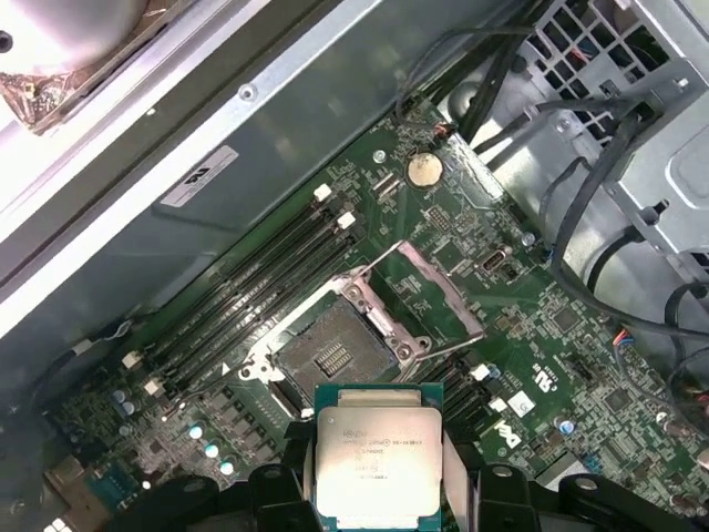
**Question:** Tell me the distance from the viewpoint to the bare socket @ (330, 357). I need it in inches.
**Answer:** Around 10.4in.

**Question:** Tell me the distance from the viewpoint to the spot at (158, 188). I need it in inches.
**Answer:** Around 4.6in.

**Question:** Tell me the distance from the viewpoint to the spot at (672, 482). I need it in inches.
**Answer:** Around 10.5in.

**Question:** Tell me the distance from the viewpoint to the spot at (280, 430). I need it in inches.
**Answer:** Around 10.7in.

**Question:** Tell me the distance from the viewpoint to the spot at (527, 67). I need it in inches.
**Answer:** Around 10.6in.

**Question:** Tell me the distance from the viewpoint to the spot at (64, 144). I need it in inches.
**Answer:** Around 11.3in.

